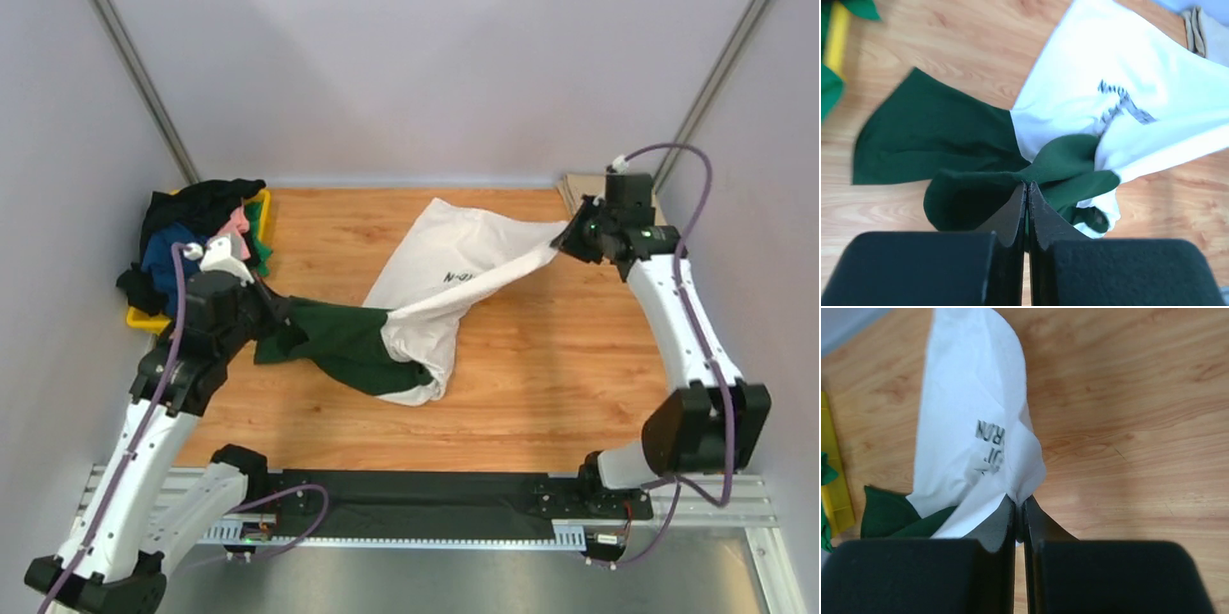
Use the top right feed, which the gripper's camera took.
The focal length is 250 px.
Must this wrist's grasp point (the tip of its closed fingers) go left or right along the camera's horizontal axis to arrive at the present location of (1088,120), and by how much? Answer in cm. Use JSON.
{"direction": "right", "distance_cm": 11.5}

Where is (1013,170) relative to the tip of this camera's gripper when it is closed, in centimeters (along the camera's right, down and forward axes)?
(-2.3, 0.3, 24.1)

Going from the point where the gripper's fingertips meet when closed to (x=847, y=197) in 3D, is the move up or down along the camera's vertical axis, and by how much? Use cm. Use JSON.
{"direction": "down", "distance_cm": 3.3}

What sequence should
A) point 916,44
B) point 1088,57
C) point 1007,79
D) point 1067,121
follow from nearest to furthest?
point 916,44, point 1007,79, point 1067,121, point 1088,57

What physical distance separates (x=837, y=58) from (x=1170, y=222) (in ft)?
2.161

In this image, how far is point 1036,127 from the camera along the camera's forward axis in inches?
16.72

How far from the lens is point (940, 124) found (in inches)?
14.10

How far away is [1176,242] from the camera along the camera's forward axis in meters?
0.033

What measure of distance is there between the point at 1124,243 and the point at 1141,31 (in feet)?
2.127

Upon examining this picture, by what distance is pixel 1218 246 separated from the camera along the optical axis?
63.0 cm

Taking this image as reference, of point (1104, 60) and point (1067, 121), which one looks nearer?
point (1067, 121)

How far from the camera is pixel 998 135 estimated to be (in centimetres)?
39.7

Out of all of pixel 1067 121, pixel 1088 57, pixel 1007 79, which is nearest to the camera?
pixel 1007 79

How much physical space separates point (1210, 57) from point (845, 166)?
83.2cm

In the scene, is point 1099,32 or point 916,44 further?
point 1099,32

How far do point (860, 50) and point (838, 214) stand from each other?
0.215m

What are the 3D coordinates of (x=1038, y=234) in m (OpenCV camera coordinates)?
(0.003, 0.024, 0.075)

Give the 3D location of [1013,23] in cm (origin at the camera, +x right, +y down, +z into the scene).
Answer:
(-2.9, -23.4, 44.0)

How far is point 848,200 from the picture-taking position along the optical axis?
12.04 inches

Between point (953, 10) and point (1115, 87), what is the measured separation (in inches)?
13.42

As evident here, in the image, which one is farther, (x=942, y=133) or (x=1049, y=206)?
(x=942, y=133)

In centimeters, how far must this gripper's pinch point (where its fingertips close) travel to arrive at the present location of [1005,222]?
6.2

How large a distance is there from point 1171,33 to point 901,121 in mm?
689

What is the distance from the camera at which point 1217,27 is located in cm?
69.5

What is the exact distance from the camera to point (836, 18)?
0.268m

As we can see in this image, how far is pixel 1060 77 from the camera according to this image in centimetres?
46.9

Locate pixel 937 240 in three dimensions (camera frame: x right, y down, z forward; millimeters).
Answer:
(-12, 12, 33)
